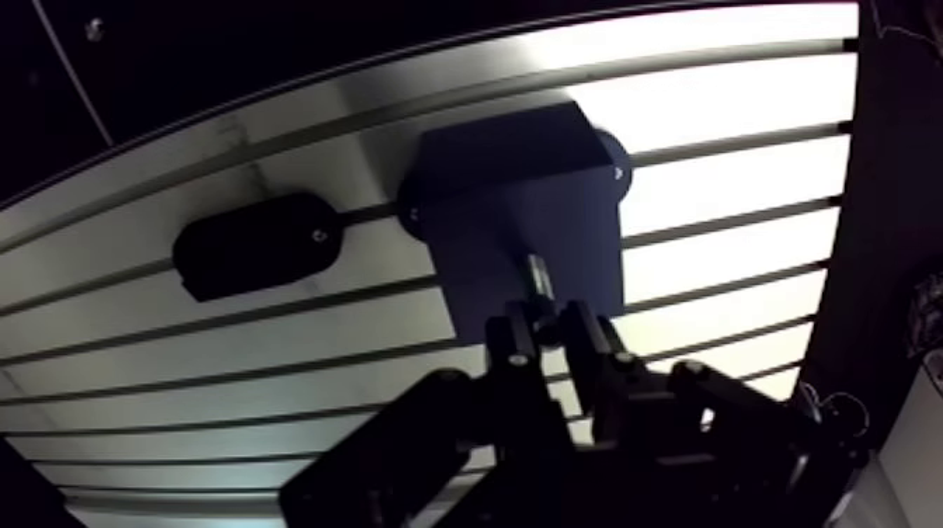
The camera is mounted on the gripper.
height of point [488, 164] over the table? Its height is 5.0 centimeters.
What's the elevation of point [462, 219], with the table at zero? Its height is 7.0 centimeters.
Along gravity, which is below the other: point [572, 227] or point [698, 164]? It's point [698, 164].
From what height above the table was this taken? The camera is at 24.0 centimeters.
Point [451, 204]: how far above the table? It's 7.0 centimeters up.
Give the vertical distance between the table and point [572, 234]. It's 7.0 centimeters up.
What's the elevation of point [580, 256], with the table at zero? It's 7.0 centimeters up.
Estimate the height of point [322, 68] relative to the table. It's 0.0 centimeters up.
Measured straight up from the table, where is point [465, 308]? Its height is 7.1 centimeters.
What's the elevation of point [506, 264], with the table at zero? Its height is 7.0 centimeters.
